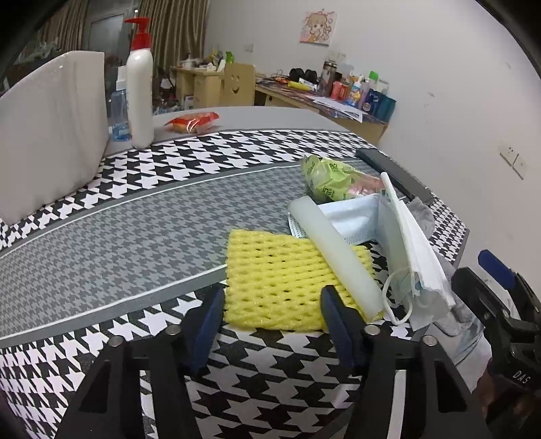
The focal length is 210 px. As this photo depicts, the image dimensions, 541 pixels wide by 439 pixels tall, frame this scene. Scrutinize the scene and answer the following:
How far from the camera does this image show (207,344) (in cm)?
8.0

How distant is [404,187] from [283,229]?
23.8 centimetres

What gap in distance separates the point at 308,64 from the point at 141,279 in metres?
1.637

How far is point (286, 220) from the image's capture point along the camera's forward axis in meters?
0.186

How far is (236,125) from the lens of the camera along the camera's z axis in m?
0.332

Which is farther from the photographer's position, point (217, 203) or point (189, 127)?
point (189, 127)

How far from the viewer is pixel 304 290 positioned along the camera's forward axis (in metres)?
0.125

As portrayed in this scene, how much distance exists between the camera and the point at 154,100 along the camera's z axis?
87.96 inches

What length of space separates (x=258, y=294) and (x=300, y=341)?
0.041 metres

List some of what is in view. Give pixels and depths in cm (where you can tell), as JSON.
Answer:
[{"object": "red snack packet", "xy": [193, 122], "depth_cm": 26.7}, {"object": "white face mask", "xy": [416, 250], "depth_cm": 10.6}, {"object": "blue mask", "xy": [352, 216], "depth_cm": 17.3}, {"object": "lotion pump bottle", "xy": [139, 91], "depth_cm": 17.4}, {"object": "green packet", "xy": [333, 179], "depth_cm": 18.2}, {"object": "white foam box", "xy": [50, 135]}]

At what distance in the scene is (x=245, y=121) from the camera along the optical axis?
35.4cm

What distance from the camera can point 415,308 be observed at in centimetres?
12.6

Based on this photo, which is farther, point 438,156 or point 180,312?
point 438,156

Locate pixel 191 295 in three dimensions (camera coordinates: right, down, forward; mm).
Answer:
(-51, 39, 123)

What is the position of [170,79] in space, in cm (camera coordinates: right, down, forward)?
(-140.7, -216.4, 201.7)

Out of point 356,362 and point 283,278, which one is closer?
point 356,362

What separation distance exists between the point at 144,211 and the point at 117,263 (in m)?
0.057

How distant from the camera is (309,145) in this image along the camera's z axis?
0.324 meters
